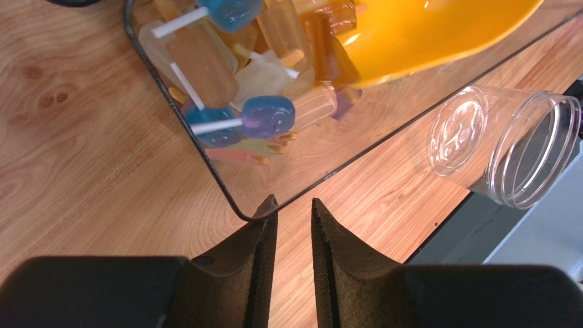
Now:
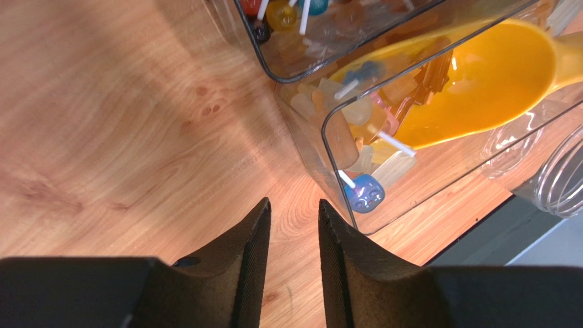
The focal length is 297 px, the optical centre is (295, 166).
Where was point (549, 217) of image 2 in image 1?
[510, 213]
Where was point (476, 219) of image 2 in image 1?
[436, 224]
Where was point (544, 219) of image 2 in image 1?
[506, 216]
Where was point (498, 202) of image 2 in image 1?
[456, 202]
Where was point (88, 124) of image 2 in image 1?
out of view
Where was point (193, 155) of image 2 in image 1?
[38, 164]
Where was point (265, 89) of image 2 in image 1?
[135, 71]
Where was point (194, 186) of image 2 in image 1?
[48, 208]
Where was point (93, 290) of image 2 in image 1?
on the gripper
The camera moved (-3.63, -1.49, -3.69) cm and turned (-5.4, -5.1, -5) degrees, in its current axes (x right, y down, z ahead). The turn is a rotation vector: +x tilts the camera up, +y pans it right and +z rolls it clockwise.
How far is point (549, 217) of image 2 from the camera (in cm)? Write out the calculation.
In image 1: (510, 213)
Lens distortion: small
Without the rotation = (510, 213) rotated by (5.4, 5.1, 5) degrees = (546, 208)
Disparity in y = 208 - 217 = -9 px, too small to triangulate
Depth ~ 36.8 cm
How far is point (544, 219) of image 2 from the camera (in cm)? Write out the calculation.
In image 1: (506, 216)
Lens distortion: small
Without the rotation = (506, 216) rotated by (5.4, 5.1, 5) degrees = (541, 210)
Disparity in y = 210 - 219 = -9 px, too small to triangulate
Depth ~ 36.5 cm
